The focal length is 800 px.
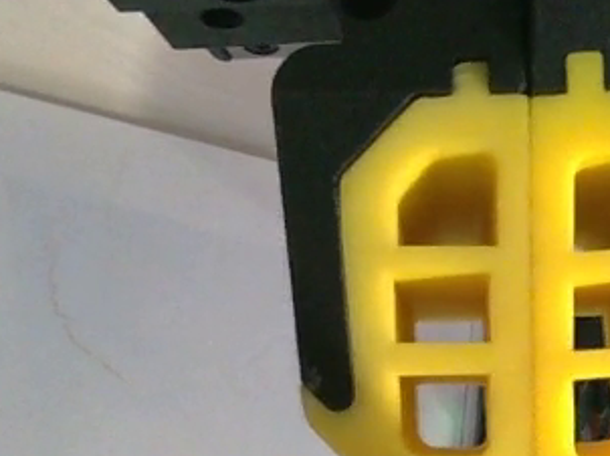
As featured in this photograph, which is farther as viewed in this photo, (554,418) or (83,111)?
(83,111)

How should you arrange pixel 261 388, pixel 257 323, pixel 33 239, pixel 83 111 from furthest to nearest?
pixel 83 111, pixel 33 239, pixel 257 323, pixel 261 388

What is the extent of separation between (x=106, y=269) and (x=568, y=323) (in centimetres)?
55.8

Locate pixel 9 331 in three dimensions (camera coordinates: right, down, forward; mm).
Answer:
(-189, 69, 547)

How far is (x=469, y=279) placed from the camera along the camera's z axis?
8.3cm

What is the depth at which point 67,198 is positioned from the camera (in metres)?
0.680

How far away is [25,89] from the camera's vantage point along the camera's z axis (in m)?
0.842

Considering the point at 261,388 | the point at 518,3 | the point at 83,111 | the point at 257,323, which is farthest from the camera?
the point at 83,111

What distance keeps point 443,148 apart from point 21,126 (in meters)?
0.734

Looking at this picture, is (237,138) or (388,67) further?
(237,138)

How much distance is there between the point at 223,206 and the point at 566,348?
2.063 feet

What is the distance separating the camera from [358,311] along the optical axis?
0.086 metres

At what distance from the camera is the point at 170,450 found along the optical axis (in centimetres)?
48.0

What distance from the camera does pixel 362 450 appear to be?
8.9 cm

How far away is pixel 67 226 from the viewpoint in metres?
0.649

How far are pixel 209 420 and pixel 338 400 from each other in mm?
431

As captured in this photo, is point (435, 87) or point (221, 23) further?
point (221, 23)

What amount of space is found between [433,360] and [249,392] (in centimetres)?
45.3

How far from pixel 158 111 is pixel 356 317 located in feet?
2.482

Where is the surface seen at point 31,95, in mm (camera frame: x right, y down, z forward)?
(-256, -124, 826)

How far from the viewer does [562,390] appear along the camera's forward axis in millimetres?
84

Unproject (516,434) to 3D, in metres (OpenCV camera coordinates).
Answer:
(0.024, 0.023, 0.085)

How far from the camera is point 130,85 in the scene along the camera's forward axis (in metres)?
0.813
